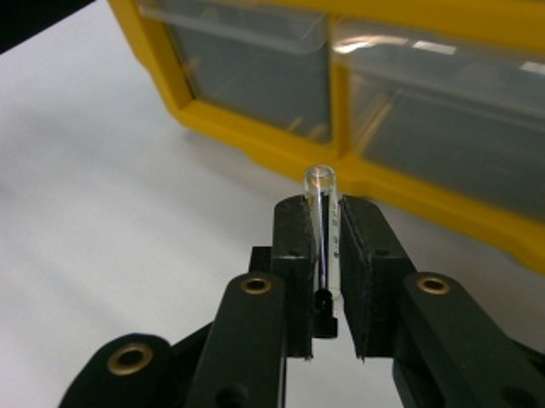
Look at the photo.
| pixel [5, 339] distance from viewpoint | 20.2 cm. |
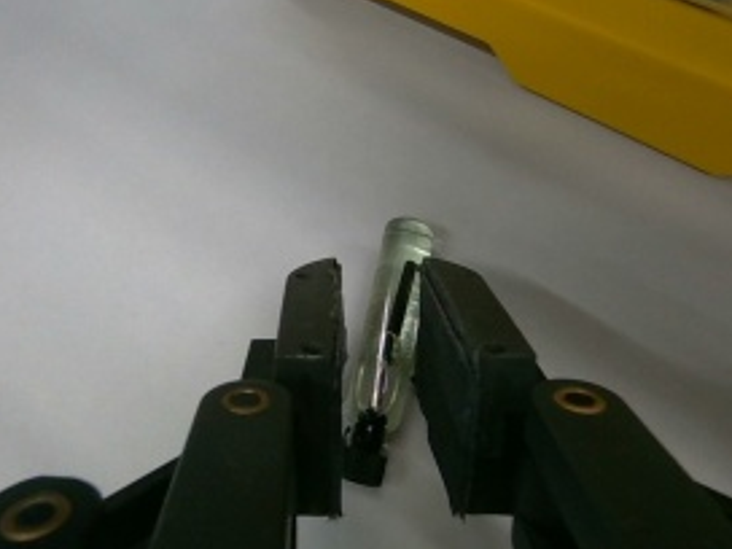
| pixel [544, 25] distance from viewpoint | 12.1 cm. |
